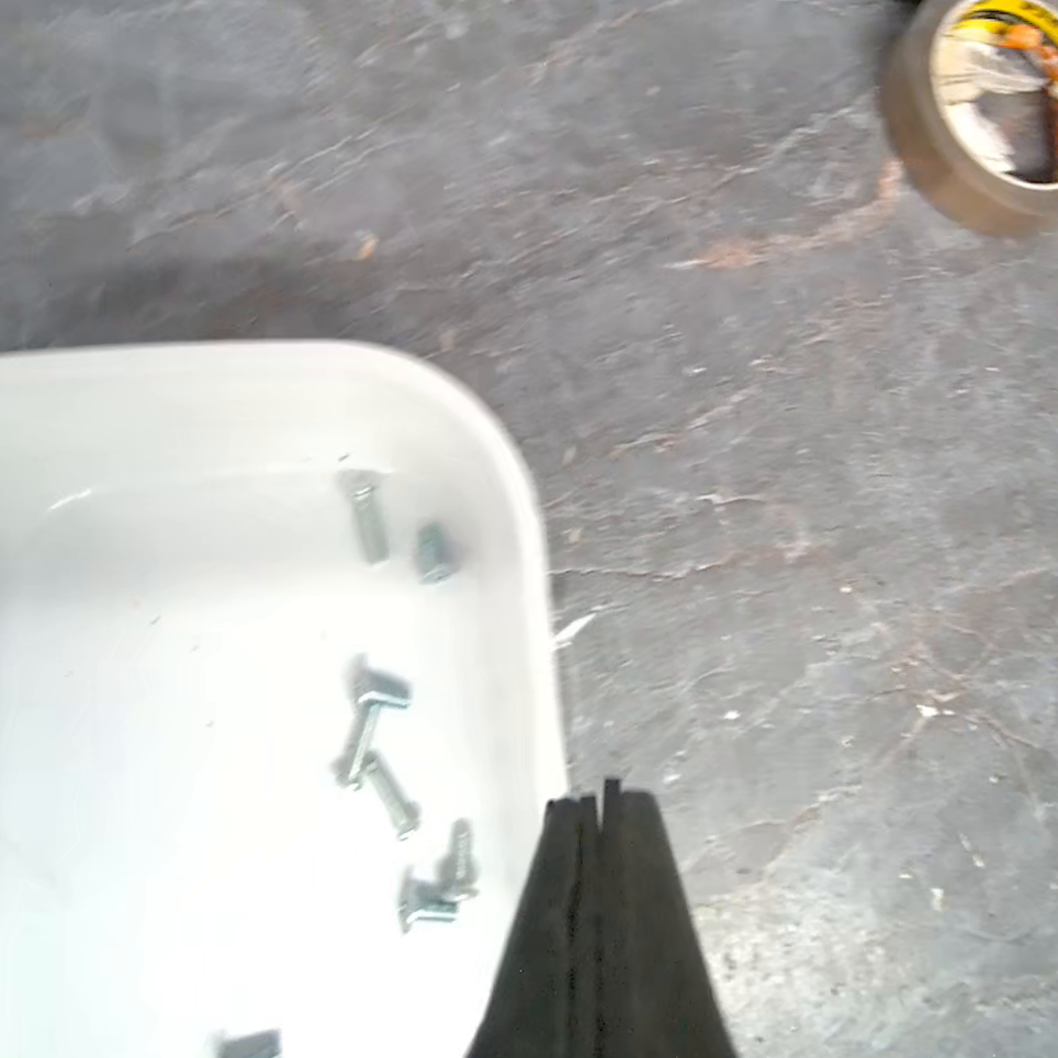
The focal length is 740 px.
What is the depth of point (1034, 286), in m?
0.29
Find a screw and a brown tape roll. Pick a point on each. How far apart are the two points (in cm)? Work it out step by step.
Screw: pixel (359, 481), depth: about 22.4 cm
Brown tape roll: pixel (1003, 110), depth: about 30.1 cm
Offset across the image: about 27.6 cm
Depth offset = 30.1 - 22.4 = 7.7 cm
Distance = sqrt(offset across the image^2 + depth offset^2) = sqrt(27.6^2 + 7.7^2) = 28.7 cm
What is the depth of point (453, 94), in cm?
25.8
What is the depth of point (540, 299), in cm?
25.1
